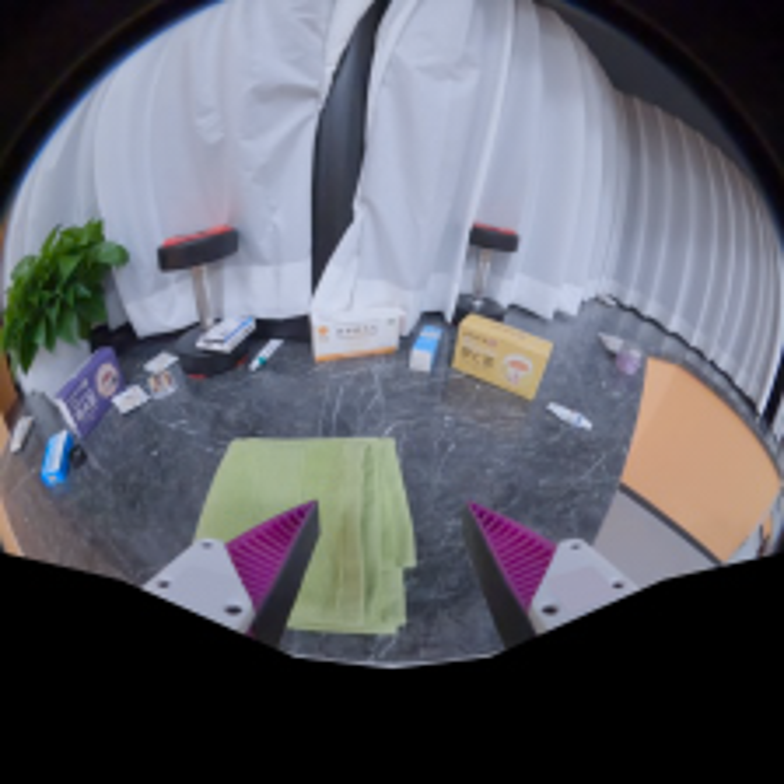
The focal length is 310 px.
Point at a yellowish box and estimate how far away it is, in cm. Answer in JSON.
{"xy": [509, 358], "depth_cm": 51.5}
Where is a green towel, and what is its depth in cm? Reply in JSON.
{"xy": [351, 582], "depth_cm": 23.5}
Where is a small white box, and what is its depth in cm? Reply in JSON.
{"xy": [365, 334], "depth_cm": 58.2}
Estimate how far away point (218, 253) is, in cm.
41.3
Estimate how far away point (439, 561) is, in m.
0.284
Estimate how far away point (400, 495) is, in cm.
31.2
